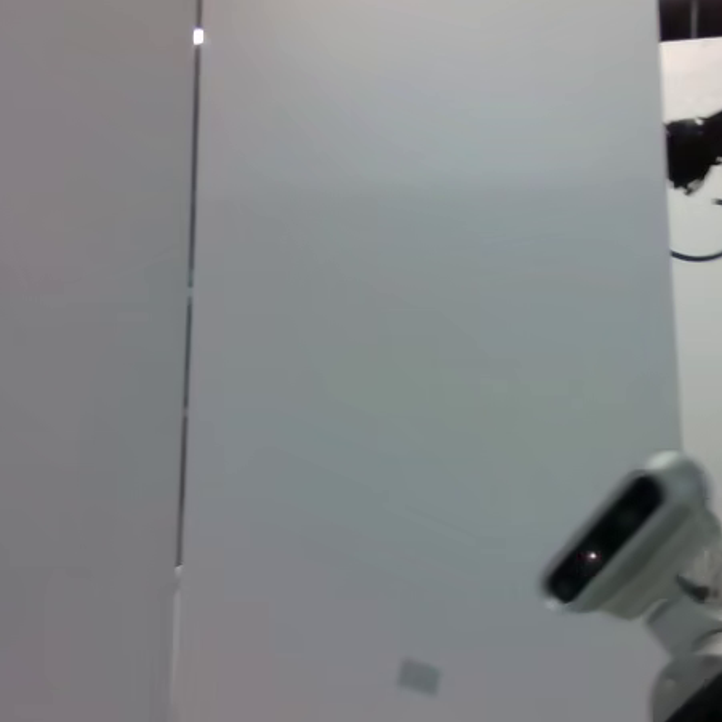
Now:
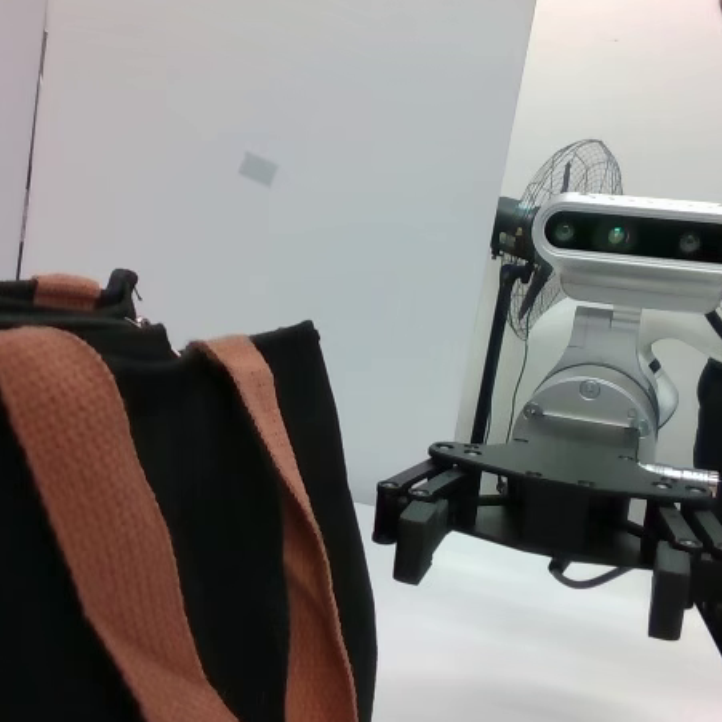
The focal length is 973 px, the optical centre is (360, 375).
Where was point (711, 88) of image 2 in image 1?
out of view
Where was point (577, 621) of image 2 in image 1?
out of view
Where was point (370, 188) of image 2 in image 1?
[546, 682]
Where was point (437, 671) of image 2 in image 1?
out of view
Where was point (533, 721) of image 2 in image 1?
out of view
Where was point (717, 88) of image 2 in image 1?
out of view
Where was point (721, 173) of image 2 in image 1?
out of view
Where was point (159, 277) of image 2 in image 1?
out of view
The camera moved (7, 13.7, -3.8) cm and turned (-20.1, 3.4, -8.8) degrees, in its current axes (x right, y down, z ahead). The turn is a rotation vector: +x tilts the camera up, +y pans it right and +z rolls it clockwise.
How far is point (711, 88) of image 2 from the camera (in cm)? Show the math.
Same point in image 1: out of view, so can't triangulate
Depth ≈ 257.3 cm
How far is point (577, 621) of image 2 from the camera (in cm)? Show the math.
Same point in image 1: out of view, so can't triangulate
Depth ≈ 68.8 cm
